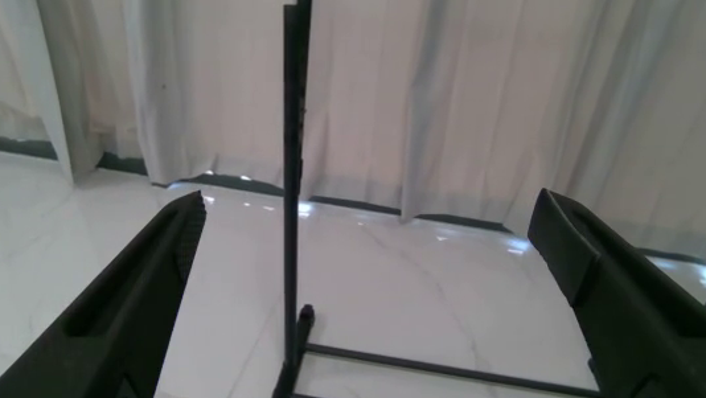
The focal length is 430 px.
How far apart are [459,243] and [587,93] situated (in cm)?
59.8

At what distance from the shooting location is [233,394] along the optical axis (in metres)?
0.863

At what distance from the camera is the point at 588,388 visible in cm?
97.7

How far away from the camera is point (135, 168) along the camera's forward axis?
5.527 feet

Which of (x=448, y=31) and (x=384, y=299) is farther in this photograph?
(x=448, y=31)

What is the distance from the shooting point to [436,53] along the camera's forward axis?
1.348 meters

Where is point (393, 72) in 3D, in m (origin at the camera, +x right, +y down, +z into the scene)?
(0.129, -0.406, 1.393)

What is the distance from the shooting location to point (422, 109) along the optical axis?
1410mm

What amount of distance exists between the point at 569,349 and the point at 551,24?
902mm

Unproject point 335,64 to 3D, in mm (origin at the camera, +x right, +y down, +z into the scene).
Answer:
(-58, -440, 1414)

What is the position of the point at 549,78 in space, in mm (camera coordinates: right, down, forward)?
(596, -365, 1334)

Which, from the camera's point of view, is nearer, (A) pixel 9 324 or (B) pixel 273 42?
(A) pixel 9 324

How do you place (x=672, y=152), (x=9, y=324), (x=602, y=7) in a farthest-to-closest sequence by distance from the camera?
1. (x=672, y=152)
2. (x=602, y=7)
3. (x=9, y=324)

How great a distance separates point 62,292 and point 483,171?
52.46 inches

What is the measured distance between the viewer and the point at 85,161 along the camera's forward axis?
1.617m

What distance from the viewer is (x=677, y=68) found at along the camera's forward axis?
1.245 m

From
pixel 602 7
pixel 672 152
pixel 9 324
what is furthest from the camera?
pixel 672 152

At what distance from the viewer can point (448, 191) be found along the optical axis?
155.1 centimetres

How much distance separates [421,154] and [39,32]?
1.314 m

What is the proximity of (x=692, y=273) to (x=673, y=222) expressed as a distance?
0.176 m

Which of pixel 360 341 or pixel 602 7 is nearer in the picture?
pixel 360 341

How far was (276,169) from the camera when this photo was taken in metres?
1.595

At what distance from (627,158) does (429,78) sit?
0.674m
